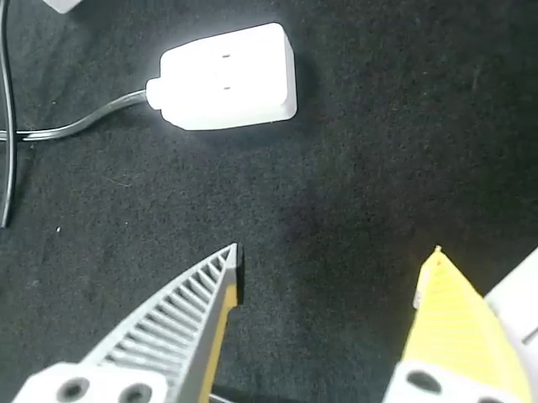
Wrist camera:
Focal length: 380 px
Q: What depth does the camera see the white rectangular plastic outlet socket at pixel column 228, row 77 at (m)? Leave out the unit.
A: 0.117
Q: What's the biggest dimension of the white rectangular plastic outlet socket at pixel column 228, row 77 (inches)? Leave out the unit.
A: 2.0
